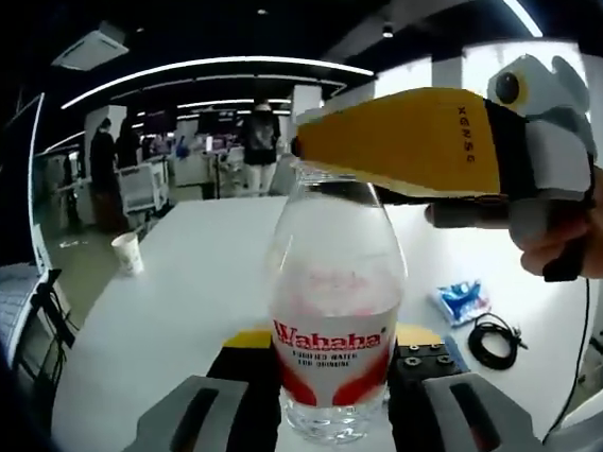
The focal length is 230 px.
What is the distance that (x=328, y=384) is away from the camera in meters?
0.070

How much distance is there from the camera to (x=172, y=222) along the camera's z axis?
0.731m

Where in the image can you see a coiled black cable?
(496,342)

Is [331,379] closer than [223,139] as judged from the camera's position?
Yes

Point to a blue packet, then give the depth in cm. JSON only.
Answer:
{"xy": [461, 298], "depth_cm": 32.9}

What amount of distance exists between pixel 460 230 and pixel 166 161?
3669mm

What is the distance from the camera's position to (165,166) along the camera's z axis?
2.934 metres

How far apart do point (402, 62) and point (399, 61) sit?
0.086 m

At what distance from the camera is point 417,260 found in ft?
1.716

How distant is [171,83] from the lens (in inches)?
141.10

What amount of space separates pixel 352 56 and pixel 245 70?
7.644 feet

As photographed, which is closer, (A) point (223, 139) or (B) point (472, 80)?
(B) point (472, 80)

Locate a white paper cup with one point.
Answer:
(127, 254)

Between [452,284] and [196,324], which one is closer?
[196,324]

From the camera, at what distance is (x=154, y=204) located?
2.138 m

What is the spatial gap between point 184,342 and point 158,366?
6.1cm

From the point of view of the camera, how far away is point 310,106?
16.896 ft

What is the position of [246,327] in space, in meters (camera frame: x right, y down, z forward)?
(-0.089, 0.156, 0.320)

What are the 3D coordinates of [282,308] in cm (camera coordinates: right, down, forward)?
(-0.7, 2.7, 7.2)

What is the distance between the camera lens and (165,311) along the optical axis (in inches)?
12.94
